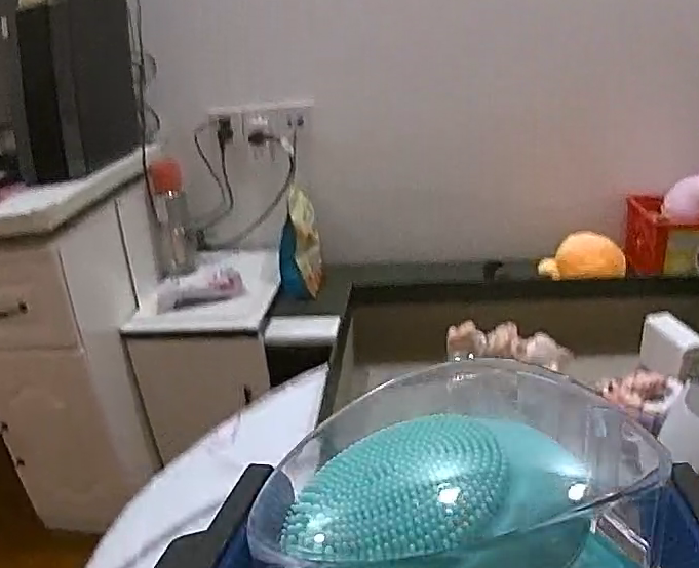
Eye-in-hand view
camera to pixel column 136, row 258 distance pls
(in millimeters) I'd estimate 1298 mm.
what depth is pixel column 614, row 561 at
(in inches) It's roughly 3.4 in from the lens.
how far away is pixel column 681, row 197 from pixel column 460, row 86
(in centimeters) 54.6 cm or so.
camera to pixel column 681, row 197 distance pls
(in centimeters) I'd estimate 122.8 cm.
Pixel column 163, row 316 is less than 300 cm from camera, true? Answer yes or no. Yes
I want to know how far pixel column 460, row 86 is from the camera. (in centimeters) It's roughly 134.2 cm from the lens.
